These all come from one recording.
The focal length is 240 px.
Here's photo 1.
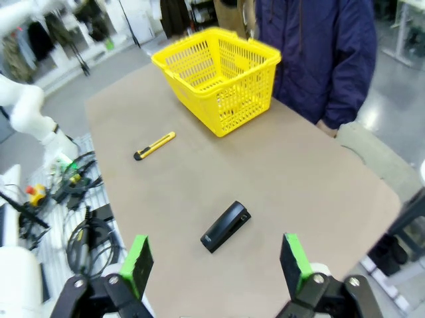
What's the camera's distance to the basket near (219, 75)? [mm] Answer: 862 mm
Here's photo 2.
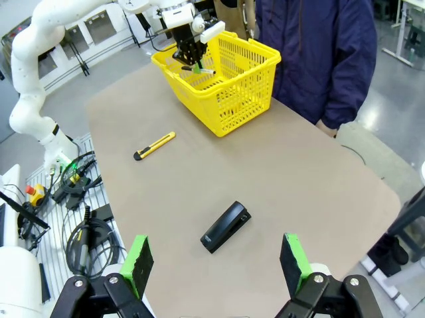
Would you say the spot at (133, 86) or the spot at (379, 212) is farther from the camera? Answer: the spot at (133, 86)
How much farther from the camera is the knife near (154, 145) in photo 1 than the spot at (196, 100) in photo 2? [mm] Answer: 121 mm
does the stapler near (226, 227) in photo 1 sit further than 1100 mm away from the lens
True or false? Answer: false
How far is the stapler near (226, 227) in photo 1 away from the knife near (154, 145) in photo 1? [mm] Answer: 366 mm
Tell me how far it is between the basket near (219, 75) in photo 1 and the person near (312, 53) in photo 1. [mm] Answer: 355 mm
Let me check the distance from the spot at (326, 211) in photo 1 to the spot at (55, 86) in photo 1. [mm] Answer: 4539 mm
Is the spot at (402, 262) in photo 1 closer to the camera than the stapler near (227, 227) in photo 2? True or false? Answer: false
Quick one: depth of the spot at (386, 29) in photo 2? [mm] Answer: 2788 mm
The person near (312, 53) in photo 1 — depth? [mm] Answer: 652 mm
